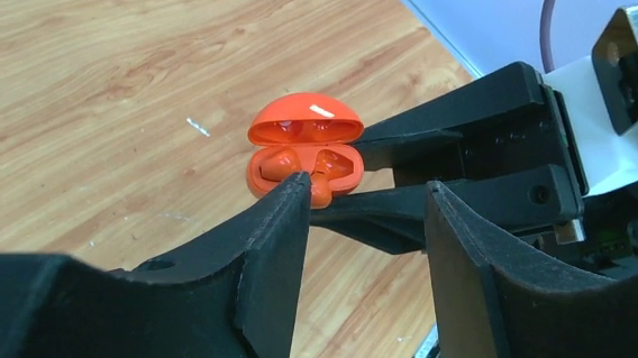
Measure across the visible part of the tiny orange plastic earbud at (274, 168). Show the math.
Actual size ≈ 1.6 cm
Edge pixels: (262, 176), (296, 155)
Apparent size = √((296 - 262)² + (176 - 155)²) = 40 px
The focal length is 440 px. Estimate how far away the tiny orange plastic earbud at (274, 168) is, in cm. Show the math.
Depth = focal length × actual size / apparent size = 440 × 1.6 / 40 = 17.6 cm
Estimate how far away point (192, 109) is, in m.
0.422
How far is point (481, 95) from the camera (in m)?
0.196
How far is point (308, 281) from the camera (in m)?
0.394
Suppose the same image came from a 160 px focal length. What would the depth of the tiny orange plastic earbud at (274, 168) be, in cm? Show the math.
Depth = focal length × actual size / apparent size = 160 × 1.6 / 40 = 6.4 cm
